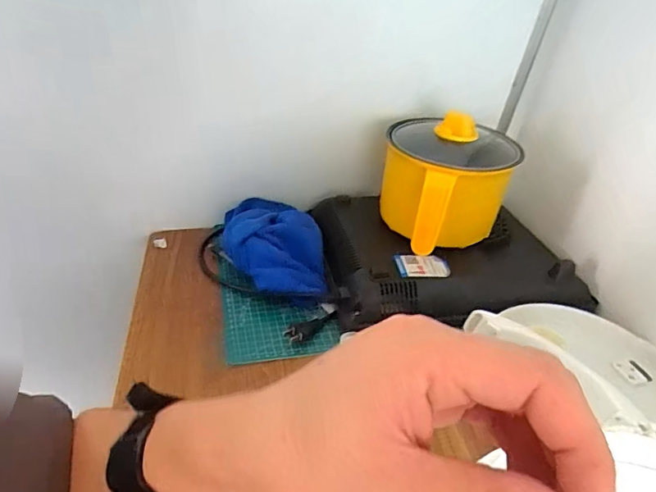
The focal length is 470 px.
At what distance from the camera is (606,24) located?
659 millimetres

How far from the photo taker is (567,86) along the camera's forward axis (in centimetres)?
71.7

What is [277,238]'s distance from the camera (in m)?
0.62

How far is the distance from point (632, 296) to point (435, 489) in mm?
578

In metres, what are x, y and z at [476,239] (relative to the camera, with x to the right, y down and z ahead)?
(0.191, -0.009, 0.619)

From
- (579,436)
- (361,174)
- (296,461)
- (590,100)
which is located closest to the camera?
(579,436)

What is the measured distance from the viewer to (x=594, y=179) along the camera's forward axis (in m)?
0.61

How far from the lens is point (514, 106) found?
0.74 m

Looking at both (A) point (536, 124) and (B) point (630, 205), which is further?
(A) point (536, 124)

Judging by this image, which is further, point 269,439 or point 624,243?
point 624,243

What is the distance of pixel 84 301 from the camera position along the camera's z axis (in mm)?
795

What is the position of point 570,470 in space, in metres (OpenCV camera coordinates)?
(0.071, 0.066, 0.142)

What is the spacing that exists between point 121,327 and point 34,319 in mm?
166

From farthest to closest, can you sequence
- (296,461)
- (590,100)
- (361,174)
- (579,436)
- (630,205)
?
(361,174) → (590,100) → (630,205) → (296,461) → (579,436)

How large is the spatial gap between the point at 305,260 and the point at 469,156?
26.8 cm

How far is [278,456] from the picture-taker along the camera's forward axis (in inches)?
6.57

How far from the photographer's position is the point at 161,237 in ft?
2.34

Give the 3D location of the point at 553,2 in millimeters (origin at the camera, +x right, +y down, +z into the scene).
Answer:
(296, -321, 638)

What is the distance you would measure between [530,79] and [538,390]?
0.67 metres

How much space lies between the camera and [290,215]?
2.133ft

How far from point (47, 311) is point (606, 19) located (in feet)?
3.21

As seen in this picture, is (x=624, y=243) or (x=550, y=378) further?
(x=624, y=243)

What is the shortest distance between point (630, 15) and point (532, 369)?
0.70 m
